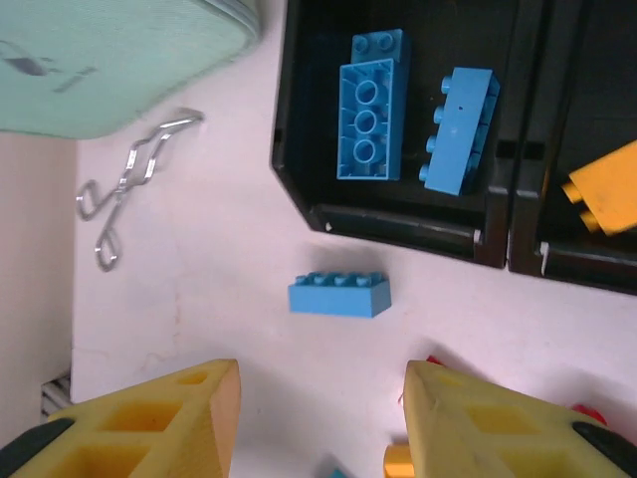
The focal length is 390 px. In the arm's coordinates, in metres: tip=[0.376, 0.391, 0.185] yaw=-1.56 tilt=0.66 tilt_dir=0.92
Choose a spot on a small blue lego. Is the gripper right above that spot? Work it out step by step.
Small blue lego: at (354, 294)
Where the gripper would land: (466, 274)
Error right in the picture ≈ -0.060 m
Error up in the picture ≈ -0.013 m
Picture right, in the arm's axes = (cos(yaw), sin(yaw)) = (cos(-1.56), sin(-1.56)) = (0.011, -1.000)
Picture up, in the arm's axes = (-sin(yaw), cos(yaw)) = (1.000, 0.011)
Move = error right * picture right + error up * picture up = -0.060 * (0.011, -1.000) + (-0.013) * (1.000, 0.011) = (-0.014, 0.060) m
New position = tip + move = (0.376, 0.391) + (-0.014, 0.060) = (0.362, 0.451) m
Length of the move = sqrt((-0.014)^2 + 0.060^2) = 0.062 m
Lined up (within 0.02 m)? 0.062 >= 0.02, so no
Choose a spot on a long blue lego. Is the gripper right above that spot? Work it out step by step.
Long blue lego: at (472, 90)
Where the gripper would land: (466, 274)
Error right in the picture ≈ 0.007 m
Error up in the picture ≈ 0.101 m
Picture right, in the arm's axes = (cos(yaw), sin(yaw)) = (cos(-1.56), sin(-1.56)) = (0.011, -1.000)
Picture up, in the arm's axes = (-sin(yaw), cos(yaw)) = (1.000, 0.011)
Move = error right * picture right + error up * picture up = 0.007 * (0.011, -1.000) + 0.101 * (1.000, 0.011) = (0.101, -0.006) m
New position = tip + move = (0.376, 0.391) + (0.101, -0.006) = (0.477, 0.385) m
Length of the move = sqrt(0.101^2 + (-0.006)^2) = 0.101 m
Lined up (within 0.02 m)? 0.101 >= 0.02, so no
